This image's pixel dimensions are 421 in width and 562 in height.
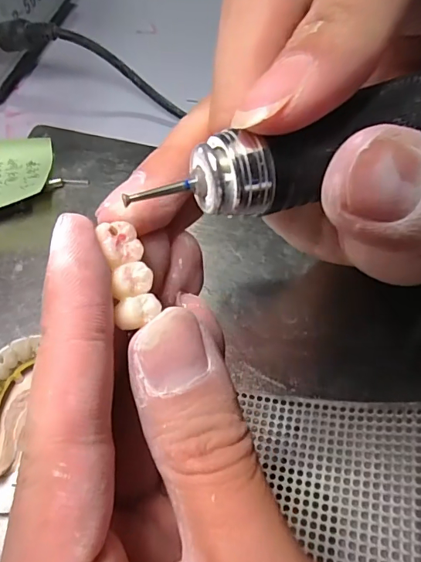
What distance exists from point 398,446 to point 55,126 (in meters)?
0.278

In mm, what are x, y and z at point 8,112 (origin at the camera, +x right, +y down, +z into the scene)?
(-150, -122, 304)

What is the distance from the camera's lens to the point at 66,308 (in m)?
0.079

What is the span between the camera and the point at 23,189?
25.1cm

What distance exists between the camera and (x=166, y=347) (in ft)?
0.289

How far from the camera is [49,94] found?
0.315 meters

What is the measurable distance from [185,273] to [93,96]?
263 millimetres

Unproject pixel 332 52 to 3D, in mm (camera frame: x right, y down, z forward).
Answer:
(20, -40, 82)

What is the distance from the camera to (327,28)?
0.085m

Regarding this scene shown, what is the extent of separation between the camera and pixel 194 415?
0.292 feet

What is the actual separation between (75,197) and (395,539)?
233mm

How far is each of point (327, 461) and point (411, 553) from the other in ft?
0.127

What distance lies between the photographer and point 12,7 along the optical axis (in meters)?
0.300

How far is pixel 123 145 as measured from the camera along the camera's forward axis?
0.974ft

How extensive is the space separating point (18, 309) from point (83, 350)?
16.7 cm

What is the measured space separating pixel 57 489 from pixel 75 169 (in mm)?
244

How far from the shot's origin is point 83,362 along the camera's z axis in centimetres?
7.8

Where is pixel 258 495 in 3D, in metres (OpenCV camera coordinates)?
(0.008, 0.040, 0.083)
